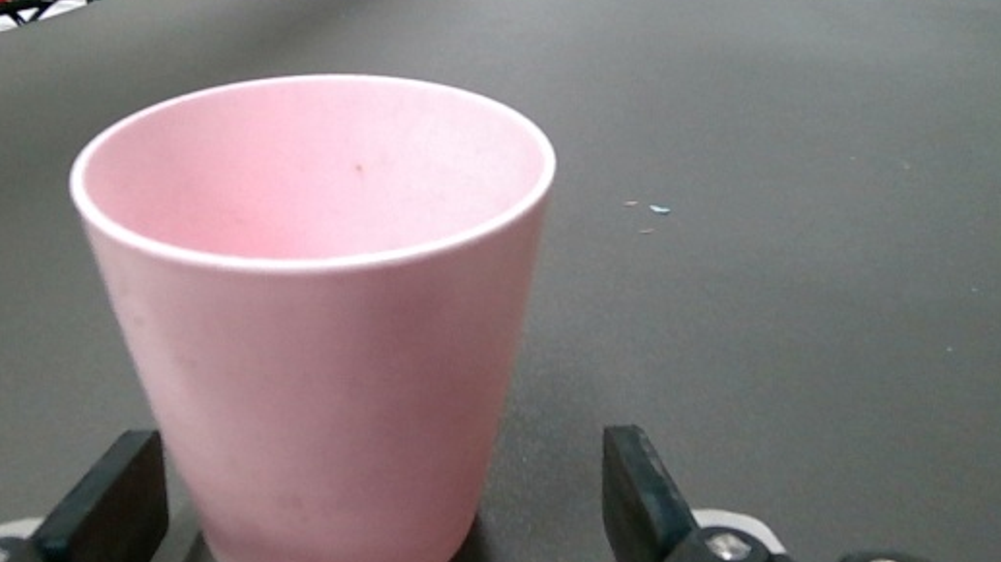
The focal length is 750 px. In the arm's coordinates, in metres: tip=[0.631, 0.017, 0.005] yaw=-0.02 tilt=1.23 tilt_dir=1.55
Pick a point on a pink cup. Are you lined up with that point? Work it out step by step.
Pink cup: at (316, 245)
Spot straight below the gripper: (389, 482)
Error right in the image ~ -0.014 m
Error up in the image ~ 0.020 m
Image right, in the arm's axes = (cos(yaw), sin(yaw)) = (cos(-0.02), sin(-0.02)) = (1.000, -0.020)
Image up, in the arm's axes = (-sin(yaw), cos(yaw)) = (0.020, 1.000)
Move = error right * image right + error up * image up = -0.014 * (1.000, -0.020) + 0.020 * (0.020, 1.000) = (-0.014, 0.020) m
New position = tip + move = (0.631, 0.017) + (-0.014, 0.020) = (0.617, 0.037) m
Distance to move = sqrt((-0.014)**2 + 0.020**2) = 0.024 m
Lined up (within 0.02 m)? 0.024 >= 0.02, so no
